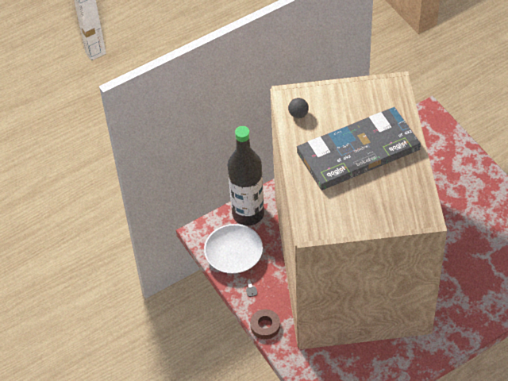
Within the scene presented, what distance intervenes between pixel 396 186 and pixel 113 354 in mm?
1308

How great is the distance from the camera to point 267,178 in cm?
356.8

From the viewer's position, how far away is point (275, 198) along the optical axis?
2.98 m

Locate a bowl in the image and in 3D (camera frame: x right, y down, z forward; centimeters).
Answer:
(233, 248), at (-4.6, 13.3, 293.1)

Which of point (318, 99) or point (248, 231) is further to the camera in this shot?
point (248, 231)

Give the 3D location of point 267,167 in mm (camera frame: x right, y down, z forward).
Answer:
(38, -62, 3531)

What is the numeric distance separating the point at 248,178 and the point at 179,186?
56.6cm

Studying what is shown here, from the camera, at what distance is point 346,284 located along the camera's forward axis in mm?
2582

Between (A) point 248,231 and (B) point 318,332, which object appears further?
(A) point 248,231

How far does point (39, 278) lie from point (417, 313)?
1395mm

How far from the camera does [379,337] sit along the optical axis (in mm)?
2772

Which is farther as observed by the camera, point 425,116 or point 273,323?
point 425,116

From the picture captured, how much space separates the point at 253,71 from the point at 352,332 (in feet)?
2.55

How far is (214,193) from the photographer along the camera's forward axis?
347.4 cm

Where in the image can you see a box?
(358, 148)

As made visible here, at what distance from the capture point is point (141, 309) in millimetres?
3639

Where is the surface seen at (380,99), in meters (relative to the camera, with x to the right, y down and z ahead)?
(0.263, -0.189, 2.666)

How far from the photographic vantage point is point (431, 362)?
2.74m

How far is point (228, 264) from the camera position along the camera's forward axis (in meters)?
2.91
